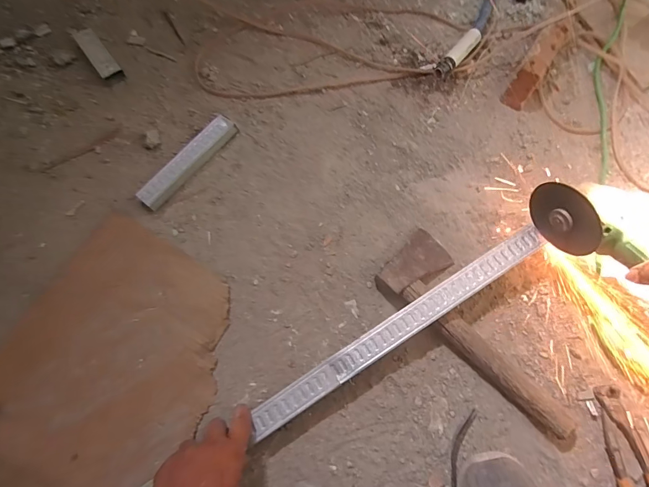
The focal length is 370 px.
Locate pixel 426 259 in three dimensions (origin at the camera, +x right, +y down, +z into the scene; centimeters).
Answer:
(14.8, 2.3, 53.5)

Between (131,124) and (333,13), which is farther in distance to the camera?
(333,13)

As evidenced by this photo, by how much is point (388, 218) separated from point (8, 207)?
580 mm

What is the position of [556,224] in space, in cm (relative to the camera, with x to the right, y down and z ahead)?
(28.9, -2.3, 46.1)

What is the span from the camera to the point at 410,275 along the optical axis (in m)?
0.519

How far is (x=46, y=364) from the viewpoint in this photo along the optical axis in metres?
0.512

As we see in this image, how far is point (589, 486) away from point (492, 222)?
360 millimetres

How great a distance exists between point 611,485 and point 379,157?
0.533 m

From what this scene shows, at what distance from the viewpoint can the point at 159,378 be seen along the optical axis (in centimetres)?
49.9

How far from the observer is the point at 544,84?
0.644m

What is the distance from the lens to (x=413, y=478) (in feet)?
1.527

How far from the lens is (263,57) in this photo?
653 millimetres

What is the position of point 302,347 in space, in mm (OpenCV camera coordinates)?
(-31, 145, 515)

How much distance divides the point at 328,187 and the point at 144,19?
471 mm

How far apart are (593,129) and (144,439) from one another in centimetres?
81.7

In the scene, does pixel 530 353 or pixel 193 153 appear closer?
pixel 530 353

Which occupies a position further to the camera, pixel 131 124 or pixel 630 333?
pixel 131 124

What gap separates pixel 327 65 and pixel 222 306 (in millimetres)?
447

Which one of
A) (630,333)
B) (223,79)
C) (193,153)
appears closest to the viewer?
(630,333)

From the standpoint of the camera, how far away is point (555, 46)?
0.606 m

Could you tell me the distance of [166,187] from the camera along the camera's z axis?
0.566 metres

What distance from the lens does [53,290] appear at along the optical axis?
1.727 feet

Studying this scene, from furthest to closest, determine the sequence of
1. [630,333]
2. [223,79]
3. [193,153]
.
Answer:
[223,79]
[193,153]
[630,333]
